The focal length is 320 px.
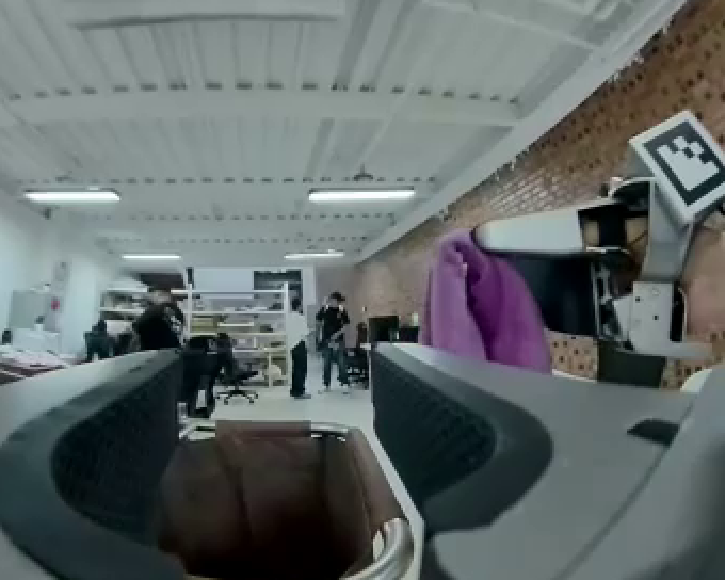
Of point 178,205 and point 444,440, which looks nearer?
point 444,440

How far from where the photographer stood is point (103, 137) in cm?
226.6

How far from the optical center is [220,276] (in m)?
4.47

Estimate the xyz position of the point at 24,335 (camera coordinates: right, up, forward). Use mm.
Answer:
(-4140, -952, 2846)

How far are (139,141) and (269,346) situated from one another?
3.28 metres

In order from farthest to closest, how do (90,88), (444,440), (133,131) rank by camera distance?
(133,131) → (90,88) → (444,440)

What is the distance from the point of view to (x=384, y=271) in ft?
16.51

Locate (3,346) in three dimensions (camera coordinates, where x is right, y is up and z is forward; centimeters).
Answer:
(-437.7, -114.2, 267.5)

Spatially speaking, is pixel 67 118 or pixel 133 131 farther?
pixel 133 131

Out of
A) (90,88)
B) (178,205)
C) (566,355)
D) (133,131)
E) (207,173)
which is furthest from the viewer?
(178,205)

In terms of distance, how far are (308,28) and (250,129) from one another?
1303mm

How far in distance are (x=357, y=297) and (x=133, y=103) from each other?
3994 mm

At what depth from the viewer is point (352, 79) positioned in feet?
7.26

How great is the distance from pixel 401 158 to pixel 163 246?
377.4 cm

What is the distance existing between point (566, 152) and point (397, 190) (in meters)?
1.89

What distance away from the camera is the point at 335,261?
4.95 metres

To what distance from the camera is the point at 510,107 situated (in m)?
2.90

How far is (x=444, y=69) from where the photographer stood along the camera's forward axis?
7.331 ft

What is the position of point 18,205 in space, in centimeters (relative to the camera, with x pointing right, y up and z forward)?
(-467.2, 80.7, 276.6)

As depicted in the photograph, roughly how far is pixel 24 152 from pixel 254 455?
4.09 metres

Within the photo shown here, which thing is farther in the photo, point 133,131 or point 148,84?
point 133,131

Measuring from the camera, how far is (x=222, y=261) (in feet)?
15.05

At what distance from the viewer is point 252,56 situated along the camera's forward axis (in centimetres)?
173.1
